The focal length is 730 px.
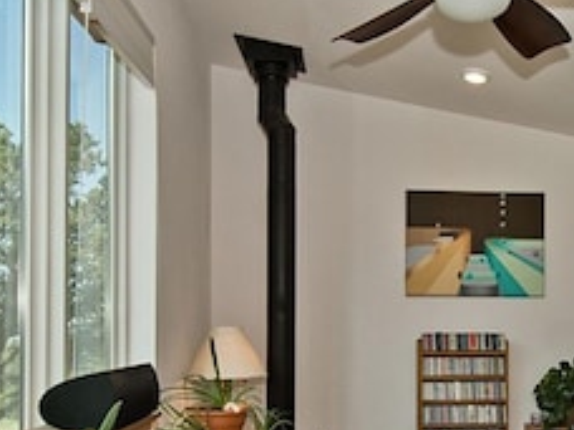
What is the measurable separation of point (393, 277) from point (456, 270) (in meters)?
0.43

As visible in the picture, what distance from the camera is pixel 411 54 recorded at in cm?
413

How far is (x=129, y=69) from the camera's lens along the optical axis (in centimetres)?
322

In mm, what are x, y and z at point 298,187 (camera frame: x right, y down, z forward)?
(111, -166, 5027)

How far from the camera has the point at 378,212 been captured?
4.97m

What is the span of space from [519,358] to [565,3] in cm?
253

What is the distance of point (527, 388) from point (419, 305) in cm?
95

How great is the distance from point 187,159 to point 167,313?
0.97 meters

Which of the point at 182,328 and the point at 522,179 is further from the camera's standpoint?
the point at 522,179

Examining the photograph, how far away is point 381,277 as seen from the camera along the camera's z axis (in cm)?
491

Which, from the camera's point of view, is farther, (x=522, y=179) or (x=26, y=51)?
(x=522, y=179)

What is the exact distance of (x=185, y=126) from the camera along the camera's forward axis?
165 inches

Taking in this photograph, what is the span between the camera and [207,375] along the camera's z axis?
4004 mm

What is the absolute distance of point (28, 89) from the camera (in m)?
2.45

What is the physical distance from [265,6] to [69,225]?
1.74m

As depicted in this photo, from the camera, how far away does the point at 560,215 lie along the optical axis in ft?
15.9

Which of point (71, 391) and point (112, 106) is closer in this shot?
point (71, 391)

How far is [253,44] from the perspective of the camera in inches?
179

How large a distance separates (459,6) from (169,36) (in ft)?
6.66

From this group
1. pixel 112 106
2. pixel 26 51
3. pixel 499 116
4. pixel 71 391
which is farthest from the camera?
pixel 499 116

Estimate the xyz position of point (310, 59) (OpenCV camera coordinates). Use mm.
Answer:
(185, -920, 4621)

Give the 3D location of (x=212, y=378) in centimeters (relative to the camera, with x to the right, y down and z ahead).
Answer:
(-38, 90, 398)

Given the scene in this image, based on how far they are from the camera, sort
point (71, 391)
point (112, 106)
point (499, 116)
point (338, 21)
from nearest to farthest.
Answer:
point (71, 391), point (112, 106), point (338, 21), point (499, 116)
